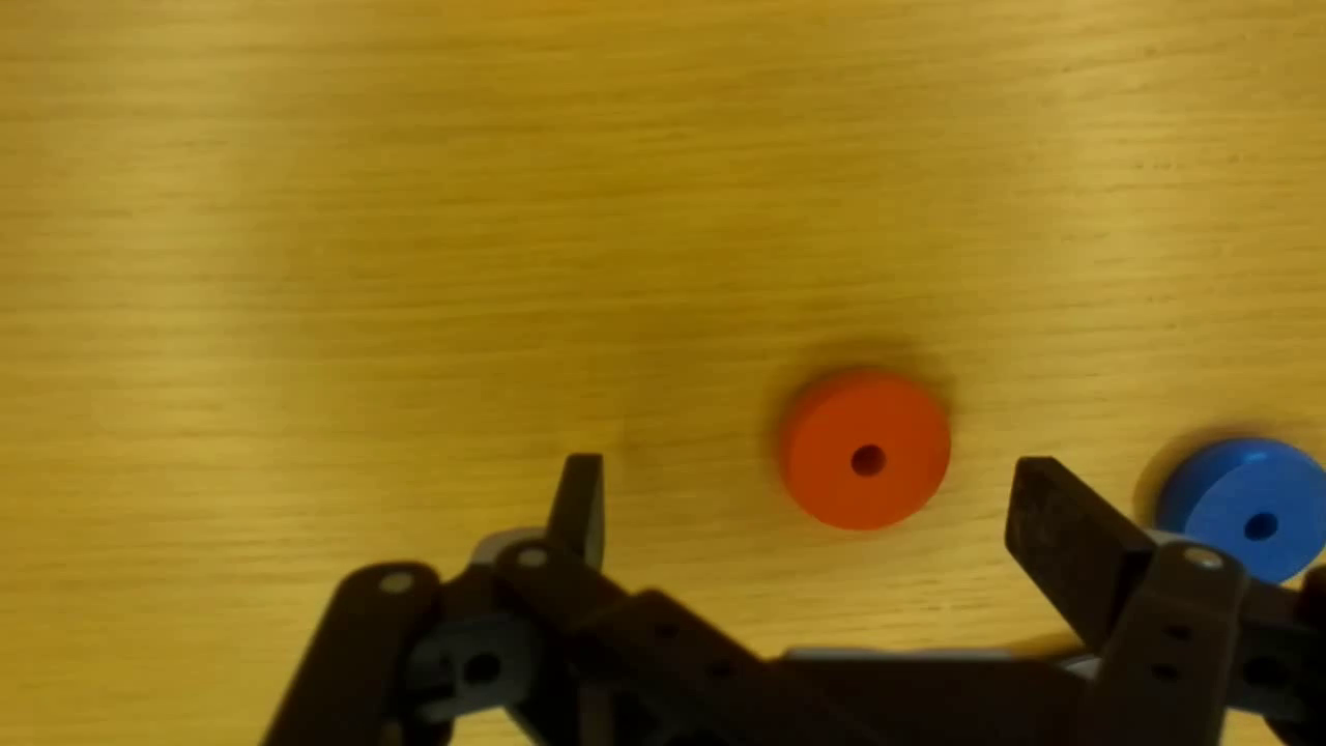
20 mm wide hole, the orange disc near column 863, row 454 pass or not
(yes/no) No.
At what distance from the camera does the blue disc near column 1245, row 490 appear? Somewhere near 17.2 cm.
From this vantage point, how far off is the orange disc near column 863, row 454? The camera is 17.1 cm from the orange disc near column 863, row 454.
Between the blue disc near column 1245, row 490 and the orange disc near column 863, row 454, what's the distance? 8.7 cm
